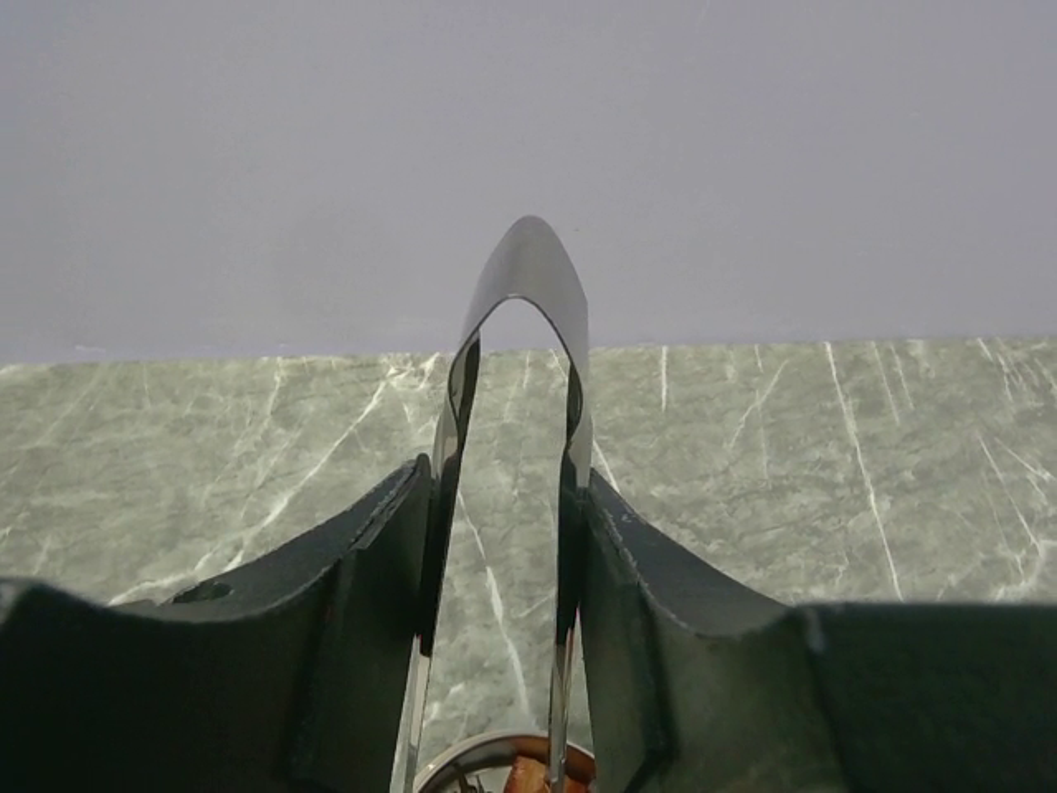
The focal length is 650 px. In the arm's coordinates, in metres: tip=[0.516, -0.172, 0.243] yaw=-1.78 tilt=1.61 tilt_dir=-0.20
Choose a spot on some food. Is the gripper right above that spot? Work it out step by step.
Food: pixel (530, 769)
Spot straight below the gripper: (437, 734)
Offset right in the picture ≈ 0.041 m
Offset up in the picture ≈ -0.020 m
Picture right, in the arm's axes = (cos(yaw), sin(yaw)) = (cos(-1.78), sin(-1.78)) = (-0.208, -0.978)
Picture up, in the arm's axes = (-sin(yaw), cos(yaw)) = (0.978, -0.208)
Move = offset right × picture right + offset up × picture up = 0.041 × (-0.208, -0.978) + (-0.020) × (0.978, -0.208) = (-0.028, -0.036) m
Target = tip + move = (0.516, -0.172) + (-0.028, -0.036) = (0.488, -0.208) m
Distance to move = √((-0.028)² + (-0.036)²) = 0.046 m
Lined up (within 0.02 m)? 0.046 ≥ 0.02, so no
